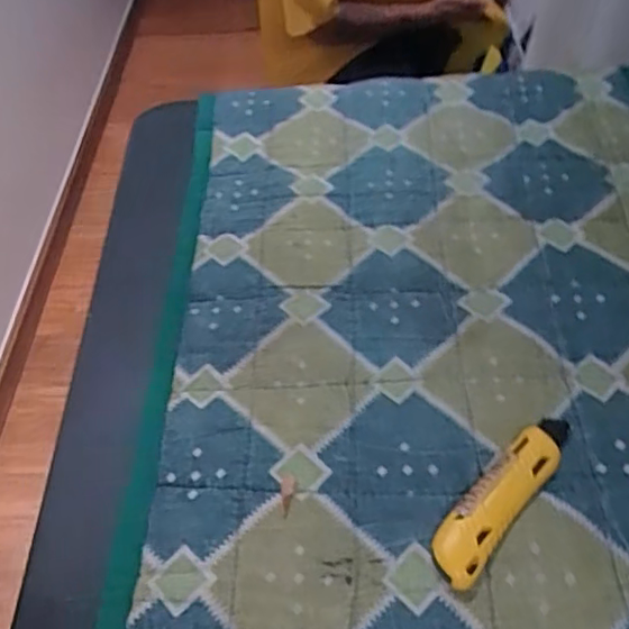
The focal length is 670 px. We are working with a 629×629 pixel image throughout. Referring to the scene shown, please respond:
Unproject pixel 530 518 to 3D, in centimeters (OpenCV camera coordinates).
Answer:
(14.3, 13.4, 44.3)

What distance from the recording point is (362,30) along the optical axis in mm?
1447

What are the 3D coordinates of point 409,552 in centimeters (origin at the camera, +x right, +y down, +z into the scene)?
(6.1, 15.4, 43.4)

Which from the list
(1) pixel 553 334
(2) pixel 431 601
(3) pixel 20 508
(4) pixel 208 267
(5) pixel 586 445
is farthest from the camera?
(3) pixel 20 508

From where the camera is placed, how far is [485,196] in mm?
636

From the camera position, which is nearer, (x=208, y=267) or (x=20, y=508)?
(x=208, y=267)

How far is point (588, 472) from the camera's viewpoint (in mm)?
464

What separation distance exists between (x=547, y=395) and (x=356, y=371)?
0.477 ft

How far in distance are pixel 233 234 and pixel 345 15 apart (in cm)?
95.4

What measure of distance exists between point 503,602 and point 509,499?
64mm

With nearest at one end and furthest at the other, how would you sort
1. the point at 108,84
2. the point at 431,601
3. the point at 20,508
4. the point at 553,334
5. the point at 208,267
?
the point at 431,601 < the point at 553,334 < the point at 208,267 < the point at 20,508 < the point at 108,84

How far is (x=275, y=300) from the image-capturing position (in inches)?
22.83

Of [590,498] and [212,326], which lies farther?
[212,326]

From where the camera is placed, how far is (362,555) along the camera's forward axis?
17.27 inches

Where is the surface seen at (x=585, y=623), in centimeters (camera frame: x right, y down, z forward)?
(16.3, 18.6, 40.2)

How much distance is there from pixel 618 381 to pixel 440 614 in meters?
0.226

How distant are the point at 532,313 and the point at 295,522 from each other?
257mm

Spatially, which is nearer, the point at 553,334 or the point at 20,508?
the point at 553,334

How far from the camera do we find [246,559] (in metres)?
0.438

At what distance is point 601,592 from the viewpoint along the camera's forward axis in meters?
0.412

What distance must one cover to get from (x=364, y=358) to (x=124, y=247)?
0.263 metres

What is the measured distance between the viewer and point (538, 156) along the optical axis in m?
0.673

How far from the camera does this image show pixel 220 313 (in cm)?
57.6
